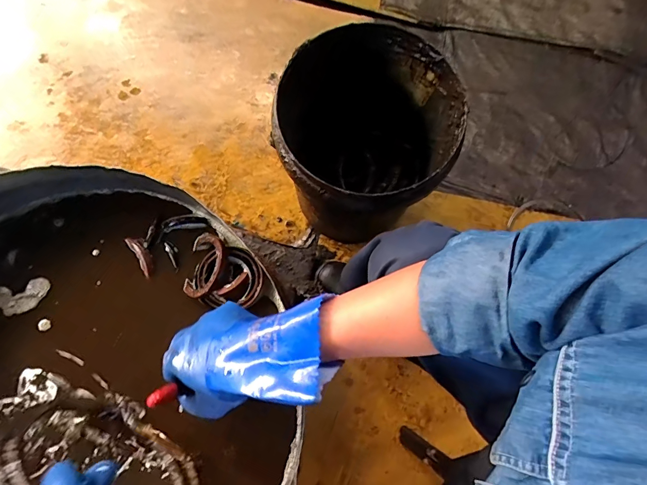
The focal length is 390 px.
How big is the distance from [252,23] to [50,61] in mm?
520

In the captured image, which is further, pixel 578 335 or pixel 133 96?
pixel 133 96

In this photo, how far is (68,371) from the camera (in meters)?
0.502

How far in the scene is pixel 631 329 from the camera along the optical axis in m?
0.229

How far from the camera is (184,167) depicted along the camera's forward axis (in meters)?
0.867

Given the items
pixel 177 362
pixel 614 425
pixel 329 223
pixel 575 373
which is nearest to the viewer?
pixel 614 425

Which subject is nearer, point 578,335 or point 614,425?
point 614,425

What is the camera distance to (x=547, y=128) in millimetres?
873

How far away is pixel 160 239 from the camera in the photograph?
1.786 feet

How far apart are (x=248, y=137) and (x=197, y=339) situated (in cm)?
61.4

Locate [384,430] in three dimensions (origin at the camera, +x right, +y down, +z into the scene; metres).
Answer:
(0.120, 0.370, 0.766)

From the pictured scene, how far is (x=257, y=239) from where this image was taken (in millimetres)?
823

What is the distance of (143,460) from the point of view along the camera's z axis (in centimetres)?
48.3

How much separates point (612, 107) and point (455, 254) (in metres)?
0.986

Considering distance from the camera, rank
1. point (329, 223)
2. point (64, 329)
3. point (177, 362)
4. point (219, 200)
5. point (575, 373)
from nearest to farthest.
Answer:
point (575, 373) < point (177, 362) < point (64, 329) < point (329, 223) < point (219, 200)

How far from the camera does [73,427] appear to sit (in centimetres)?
48.2

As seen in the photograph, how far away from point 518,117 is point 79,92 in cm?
103.1

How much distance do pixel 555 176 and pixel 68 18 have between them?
4.208 feet

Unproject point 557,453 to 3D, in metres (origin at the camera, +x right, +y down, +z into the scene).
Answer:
(0.146, 0.132, 0.243)

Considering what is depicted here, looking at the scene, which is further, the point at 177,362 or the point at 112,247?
the point at 112,247

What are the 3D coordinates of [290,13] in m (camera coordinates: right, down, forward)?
(-0.078, -0.544, 0.921)

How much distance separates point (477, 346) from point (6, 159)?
3.432 feet

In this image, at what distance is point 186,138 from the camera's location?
2.924 feet
